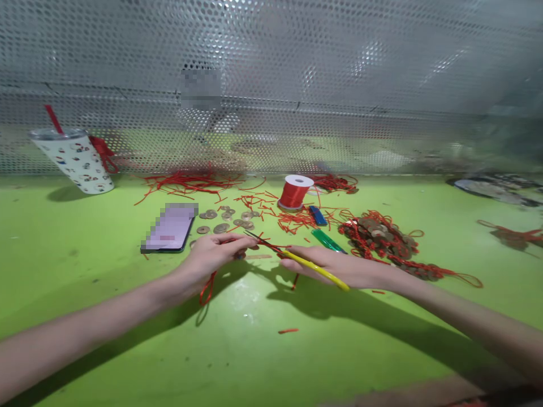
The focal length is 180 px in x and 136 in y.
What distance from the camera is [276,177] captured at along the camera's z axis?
1.999 feet

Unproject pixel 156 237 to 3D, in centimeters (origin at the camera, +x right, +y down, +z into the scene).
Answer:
(-21.7, 8.6, 31.2)

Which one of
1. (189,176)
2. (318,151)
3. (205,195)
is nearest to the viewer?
(205,195)

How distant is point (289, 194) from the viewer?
1.459 ft

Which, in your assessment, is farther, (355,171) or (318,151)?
(318,151)

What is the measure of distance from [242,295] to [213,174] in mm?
463

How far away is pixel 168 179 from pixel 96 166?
168 mm

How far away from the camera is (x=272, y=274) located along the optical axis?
30.3cm

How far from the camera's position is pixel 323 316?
260 mm

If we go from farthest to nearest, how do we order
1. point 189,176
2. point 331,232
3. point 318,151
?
1. point 318,151
2. point 189,176
3. point 331,232

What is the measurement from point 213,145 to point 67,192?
1.508 feet

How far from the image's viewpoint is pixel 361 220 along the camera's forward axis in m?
0.436

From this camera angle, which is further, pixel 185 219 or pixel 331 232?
pixel 331 232

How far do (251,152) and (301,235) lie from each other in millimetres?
592

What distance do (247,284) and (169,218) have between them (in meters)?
0.237

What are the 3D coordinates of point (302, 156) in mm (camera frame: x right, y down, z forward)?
(143, -299, 882)

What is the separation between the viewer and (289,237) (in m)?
0.385

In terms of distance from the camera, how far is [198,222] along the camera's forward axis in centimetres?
37.6

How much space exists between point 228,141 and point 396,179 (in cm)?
70.3

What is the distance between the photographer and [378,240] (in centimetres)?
38.7

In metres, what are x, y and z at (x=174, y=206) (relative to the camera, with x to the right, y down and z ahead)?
(-0.223, 0.008, 0.384)

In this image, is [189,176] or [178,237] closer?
[178,237]

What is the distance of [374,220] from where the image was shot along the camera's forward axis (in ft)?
1.459
